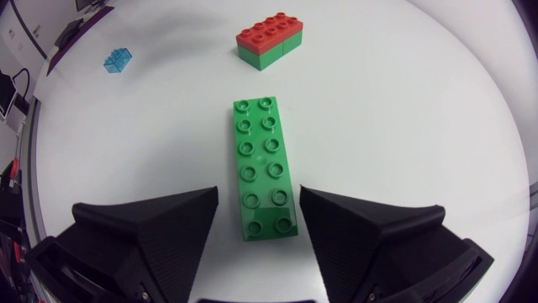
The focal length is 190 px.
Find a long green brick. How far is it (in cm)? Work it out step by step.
Pixel: (265, 164)
Endpoints: (237, 171), (287, 166)
Size in the image = sqrt((287 - 237)^2 + (171 - 166)^2) = 50 px
Actual size: about 3.0 cm
Distance from the camera = focal length * actual size / size in the image = 190 * 3.0 / 50 = 11.4 cm
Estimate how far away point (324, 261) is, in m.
0.082
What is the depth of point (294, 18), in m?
0.166
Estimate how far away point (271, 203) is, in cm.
10.7
